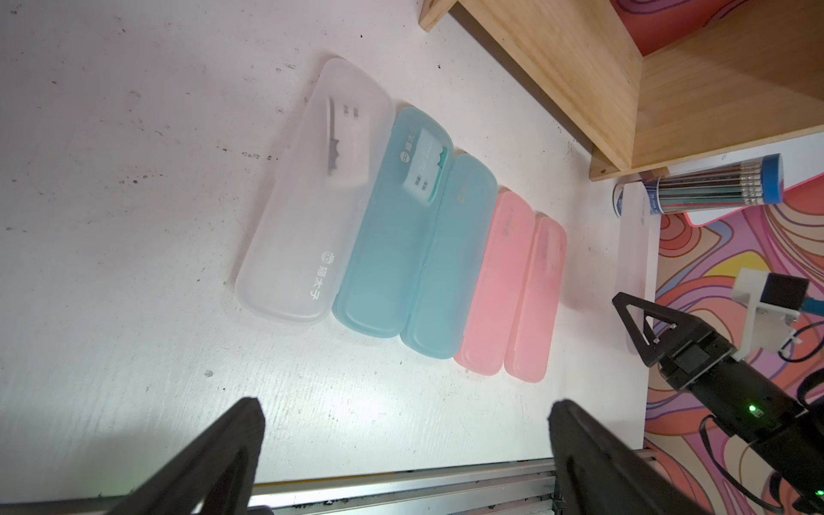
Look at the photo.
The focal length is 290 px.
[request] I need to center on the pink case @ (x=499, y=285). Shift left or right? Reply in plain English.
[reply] Right, no doubt.
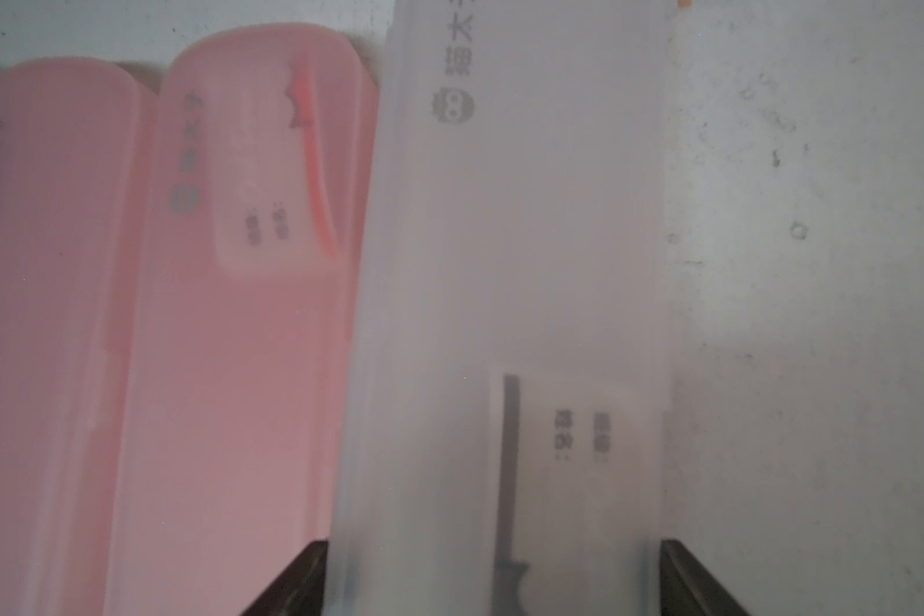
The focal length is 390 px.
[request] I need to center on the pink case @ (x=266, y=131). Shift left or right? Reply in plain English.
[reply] Left, no doubt.
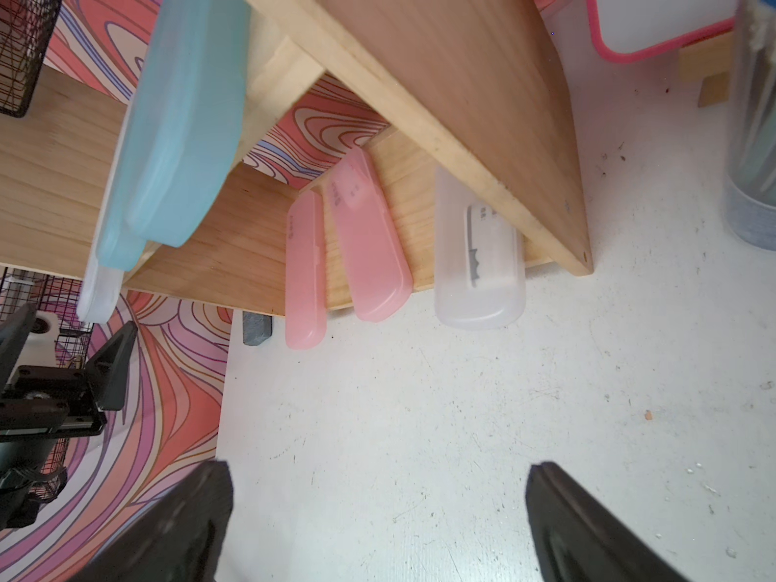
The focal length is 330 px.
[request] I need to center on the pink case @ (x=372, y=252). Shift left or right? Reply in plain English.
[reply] Left, no doubt.
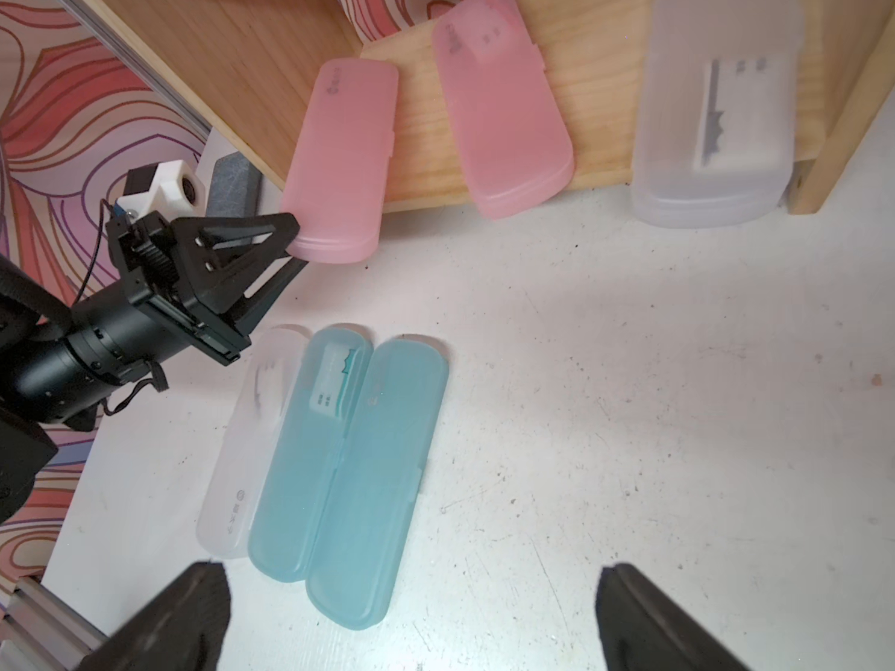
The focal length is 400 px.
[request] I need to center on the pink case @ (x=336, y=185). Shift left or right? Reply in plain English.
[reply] Left, no doubt.
